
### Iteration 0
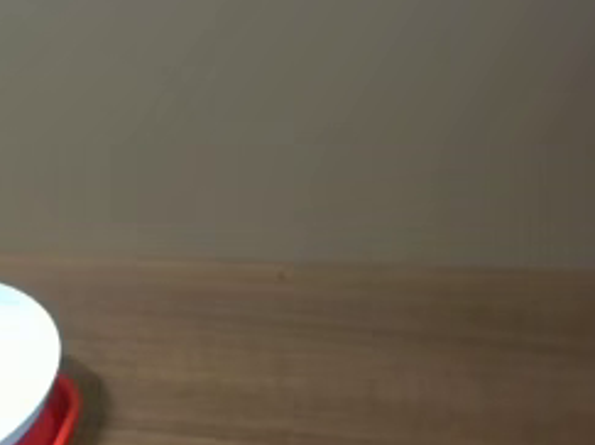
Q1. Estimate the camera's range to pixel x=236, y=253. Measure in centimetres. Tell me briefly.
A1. In this image, the depth of pixel x=236, y=253 is roughly 62.9cm.

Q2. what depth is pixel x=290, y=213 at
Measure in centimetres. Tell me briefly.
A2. The camera is separated from pixel x=290, y=213 by 61.7cm.


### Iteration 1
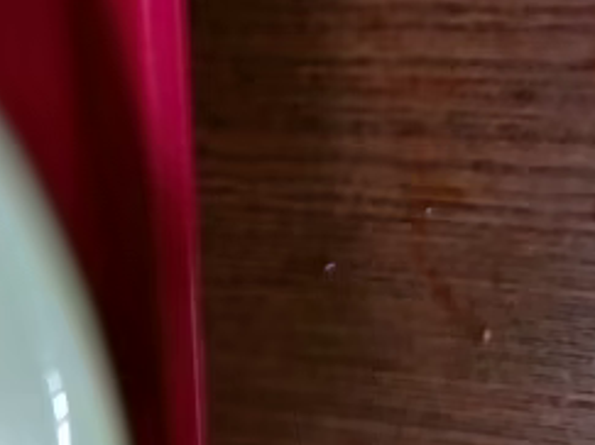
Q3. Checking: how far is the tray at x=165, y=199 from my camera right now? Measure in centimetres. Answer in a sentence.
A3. The distance between the lens and the tray at x=165, y=199 is 9.3cm.

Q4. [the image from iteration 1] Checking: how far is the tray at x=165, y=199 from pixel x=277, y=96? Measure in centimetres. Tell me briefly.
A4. From the tray at x=165, y=199 to pixel x=277, y=96 it is 1.8cm.

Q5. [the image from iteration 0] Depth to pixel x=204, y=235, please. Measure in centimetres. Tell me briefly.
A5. By my estimate, pixel x=204, y=235 is 62.3cm from the camera.

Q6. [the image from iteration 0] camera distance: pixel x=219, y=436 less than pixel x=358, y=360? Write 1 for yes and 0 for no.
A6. 1

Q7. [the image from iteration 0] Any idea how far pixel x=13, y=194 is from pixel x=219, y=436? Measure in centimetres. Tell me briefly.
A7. Pixel x=13, y=194 and pixel x=219, y=436 sit about 29.9cm from each other.

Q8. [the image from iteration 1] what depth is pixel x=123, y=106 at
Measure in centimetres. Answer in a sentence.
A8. The distance from the camera to pixel x=123, y=106 comes out to 8.9cm.

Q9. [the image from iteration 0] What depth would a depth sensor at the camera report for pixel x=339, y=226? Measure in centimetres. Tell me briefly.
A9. The picture puts pixel x=339, y=226 at a depth of 62.2cm.

